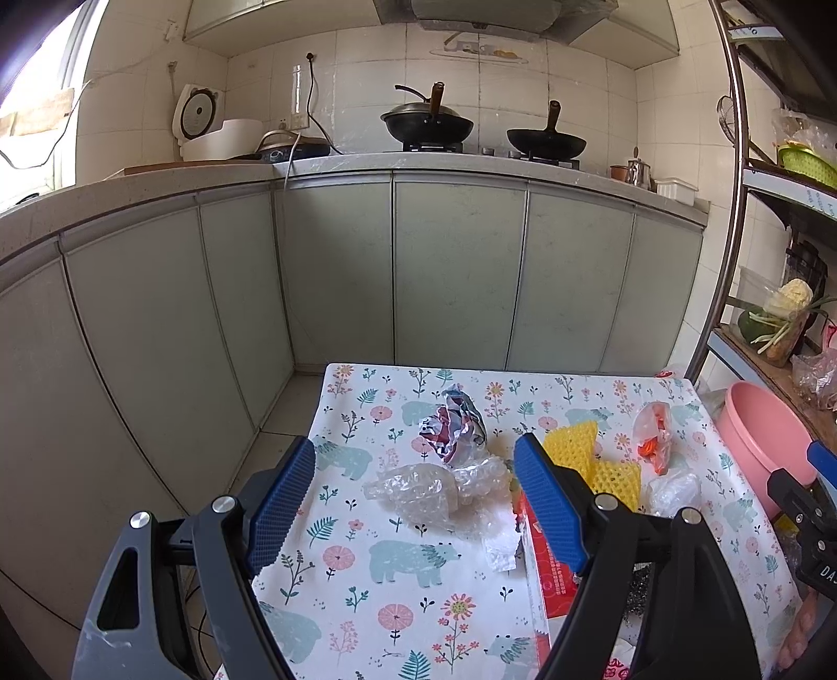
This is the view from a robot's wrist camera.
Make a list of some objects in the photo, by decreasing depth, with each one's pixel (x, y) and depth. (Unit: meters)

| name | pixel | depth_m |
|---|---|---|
| black frying pan | [547, 143] | 0.894 |
| black wok | [428, 122] | 0.858 |
| crumpled foil wrapper | [456, 432] | 0.258 |
| clear plastic bag | [652, 429] | 0.249 |
| yellow foam net | [572, 446] | 0.248 |
| clear plastic bag | [490, 475] | 0.224 |
| clear plastic bag | [423, 493] | 0.218 |

